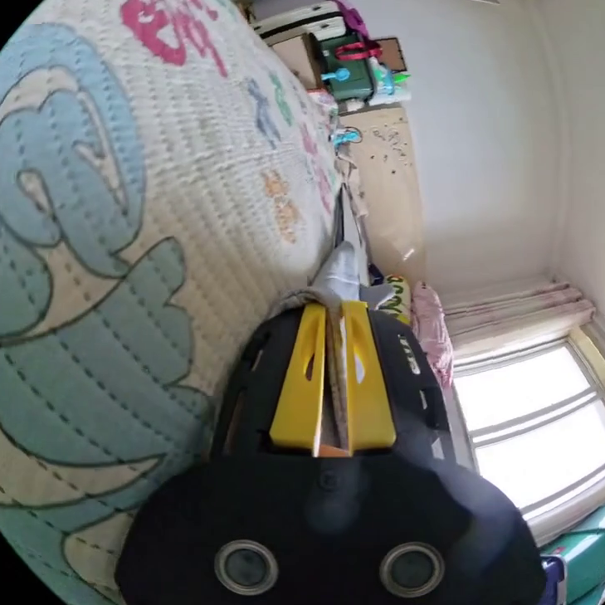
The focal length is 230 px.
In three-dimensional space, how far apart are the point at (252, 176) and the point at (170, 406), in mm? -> Estimated: 167 mm.
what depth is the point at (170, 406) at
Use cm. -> 7.6 cm or so.
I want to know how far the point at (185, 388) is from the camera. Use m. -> 0.086 m.
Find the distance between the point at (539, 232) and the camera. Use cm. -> Roughly 176.3 cm.
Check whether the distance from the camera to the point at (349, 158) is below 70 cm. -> no
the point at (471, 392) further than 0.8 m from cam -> yes
